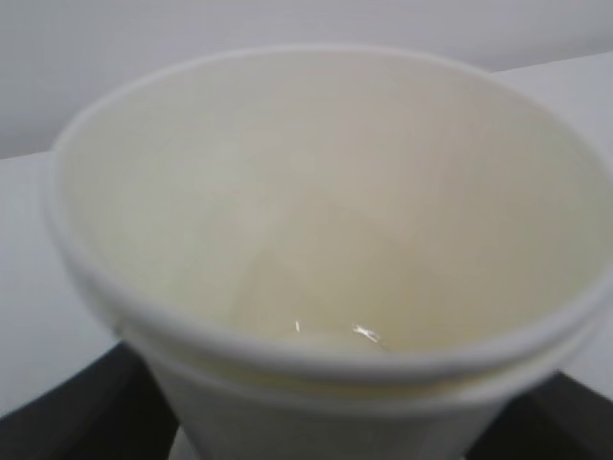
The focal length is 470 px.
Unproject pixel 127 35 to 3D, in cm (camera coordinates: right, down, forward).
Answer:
(-8.9, -8.9, 23.7)

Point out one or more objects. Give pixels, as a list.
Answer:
- cup (316, 249)

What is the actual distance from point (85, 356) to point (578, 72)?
0.318 metres

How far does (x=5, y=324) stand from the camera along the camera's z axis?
153 millimetres

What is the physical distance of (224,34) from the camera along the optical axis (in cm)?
25.3

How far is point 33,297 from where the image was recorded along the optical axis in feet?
0.530

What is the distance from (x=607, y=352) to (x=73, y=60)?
256 mm

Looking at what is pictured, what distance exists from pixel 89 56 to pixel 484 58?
0.244 meters

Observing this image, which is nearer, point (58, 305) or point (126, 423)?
point (126, 423)

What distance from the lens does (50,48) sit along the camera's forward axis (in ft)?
0.752

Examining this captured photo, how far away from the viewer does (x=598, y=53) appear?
35.2 cm

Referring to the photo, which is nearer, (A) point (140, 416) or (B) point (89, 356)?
(A) point (140, 416)

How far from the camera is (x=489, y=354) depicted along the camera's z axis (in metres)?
0.092

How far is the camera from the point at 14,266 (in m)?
0.173

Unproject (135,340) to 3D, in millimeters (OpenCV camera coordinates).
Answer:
(-35, 26, 98)

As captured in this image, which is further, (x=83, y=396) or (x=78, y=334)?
(x=78, y=334)

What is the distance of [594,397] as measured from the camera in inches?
3.02

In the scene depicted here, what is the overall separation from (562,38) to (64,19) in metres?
0.314
